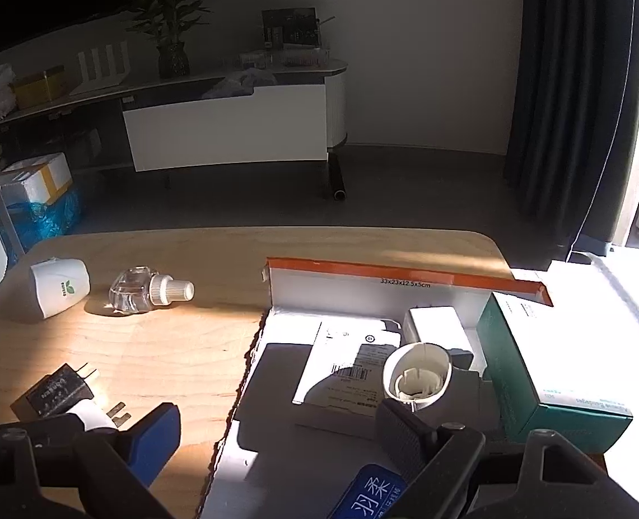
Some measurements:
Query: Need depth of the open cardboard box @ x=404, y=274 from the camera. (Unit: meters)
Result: Approx. 0.320 meters.
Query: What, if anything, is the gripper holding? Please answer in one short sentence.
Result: The gripper does not appear to be holding anything.
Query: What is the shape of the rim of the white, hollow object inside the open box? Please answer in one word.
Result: Round
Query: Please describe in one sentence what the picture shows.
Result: The picture shows a partly sunlit wooden table with an open box containing several items, a small clear bottle, a white cup and a black plug adapter, with a white cabinet and a dark curtain in the background.
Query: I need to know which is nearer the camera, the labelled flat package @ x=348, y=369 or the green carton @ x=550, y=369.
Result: The green carton.
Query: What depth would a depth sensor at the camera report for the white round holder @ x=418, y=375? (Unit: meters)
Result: Approx. 0.232 meters.
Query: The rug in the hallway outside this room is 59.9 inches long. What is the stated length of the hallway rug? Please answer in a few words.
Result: 59.9 inches
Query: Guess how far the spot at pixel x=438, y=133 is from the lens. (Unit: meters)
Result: Approx. 1.582 meters.
